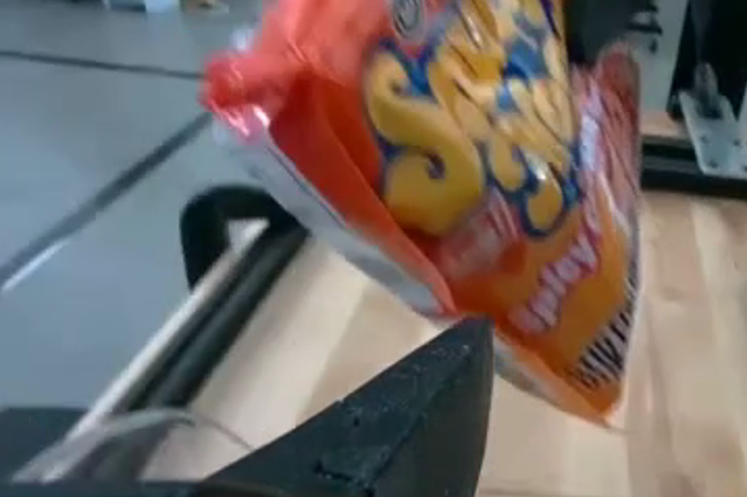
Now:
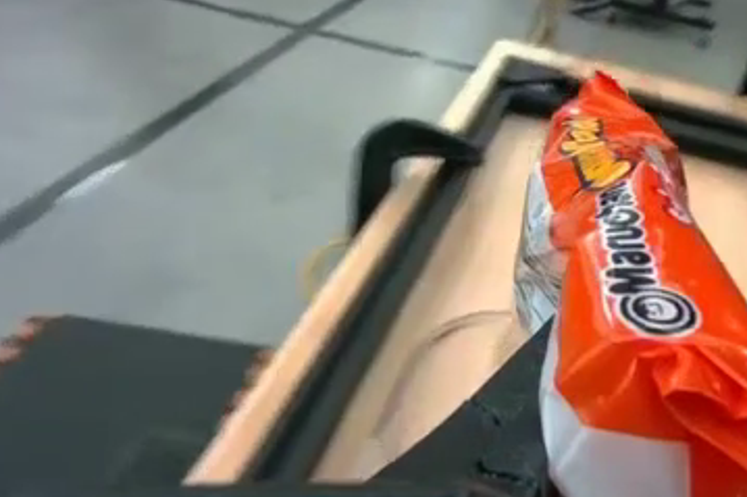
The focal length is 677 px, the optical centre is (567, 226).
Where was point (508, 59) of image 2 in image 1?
hidden
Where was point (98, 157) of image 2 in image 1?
[41, 237]
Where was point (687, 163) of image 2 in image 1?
hidden
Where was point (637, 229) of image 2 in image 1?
moved
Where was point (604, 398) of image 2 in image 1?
moved
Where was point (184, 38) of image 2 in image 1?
[126, 106]
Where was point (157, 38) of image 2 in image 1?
[99, 110]
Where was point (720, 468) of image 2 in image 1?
on the gripper
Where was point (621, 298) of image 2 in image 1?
moved
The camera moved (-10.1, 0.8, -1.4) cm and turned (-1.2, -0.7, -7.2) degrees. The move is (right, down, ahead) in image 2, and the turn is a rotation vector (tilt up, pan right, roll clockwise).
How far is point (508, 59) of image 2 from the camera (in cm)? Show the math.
Match in image 1: hidden, so can't triangulate
Depth ≈ 62.6 cm
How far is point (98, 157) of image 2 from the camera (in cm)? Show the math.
Match in image 1: (41, 237)
Lens distortion: too large to triangulate
Depth ≈ 179.3 cm
